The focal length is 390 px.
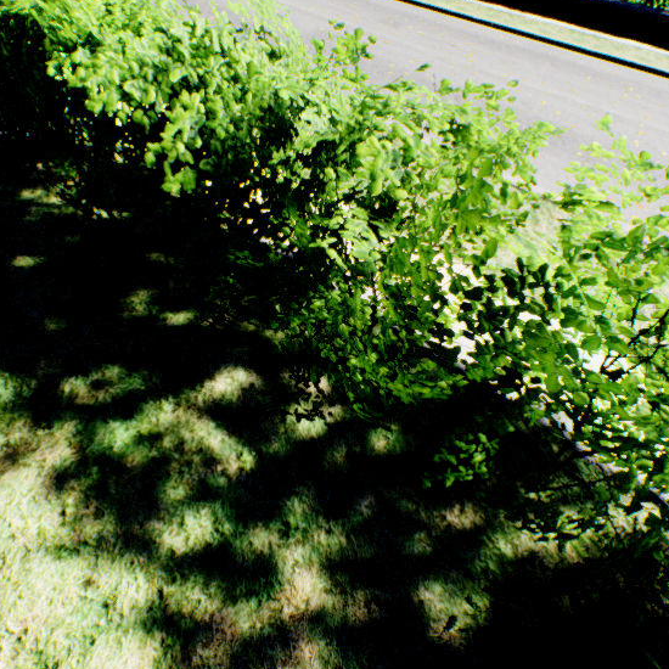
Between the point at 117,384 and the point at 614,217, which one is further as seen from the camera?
the point at 117,384

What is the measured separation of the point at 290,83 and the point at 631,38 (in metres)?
16.2

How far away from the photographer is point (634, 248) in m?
1.07

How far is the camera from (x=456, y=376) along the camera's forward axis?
1516 mm

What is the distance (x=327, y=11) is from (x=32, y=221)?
10481 millimetres

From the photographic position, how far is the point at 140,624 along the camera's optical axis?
1.84 metres

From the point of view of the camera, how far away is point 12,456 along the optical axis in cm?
222

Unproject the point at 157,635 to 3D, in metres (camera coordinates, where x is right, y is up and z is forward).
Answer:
(-0.82, -1.39, 1.82)

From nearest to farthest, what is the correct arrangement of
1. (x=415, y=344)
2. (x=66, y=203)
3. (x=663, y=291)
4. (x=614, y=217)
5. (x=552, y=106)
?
(x=415, y=344) → (x=614, y=217) → (x=66, y=203) → (x=663, y=291) → (x=552, y=106)

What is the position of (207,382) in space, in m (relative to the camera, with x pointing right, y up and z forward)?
(-0.88, -0.33, 2.69)

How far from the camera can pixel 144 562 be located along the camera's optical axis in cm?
199

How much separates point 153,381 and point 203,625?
145 centimetres

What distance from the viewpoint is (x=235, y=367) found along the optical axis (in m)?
2.79

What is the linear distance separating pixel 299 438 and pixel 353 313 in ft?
3.31

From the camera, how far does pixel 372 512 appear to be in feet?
7.49

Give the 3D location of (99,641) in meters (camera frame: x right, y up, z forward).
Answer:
(-1.07, -1.39, 1.78)

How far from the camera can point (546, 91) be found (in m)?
7.82

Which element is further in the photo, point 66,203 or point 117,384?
point 66,203

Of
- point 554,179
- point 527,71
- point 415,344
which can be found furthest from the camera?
point 527,71

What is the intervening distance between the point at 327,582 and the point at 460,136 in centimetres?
235

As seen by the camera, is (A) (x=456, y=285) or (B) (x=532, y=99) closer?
(A) (x=456, y=285)

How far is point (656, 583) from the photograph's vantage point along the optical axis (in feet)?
7.33

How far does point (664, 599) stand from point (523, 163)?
2454mm
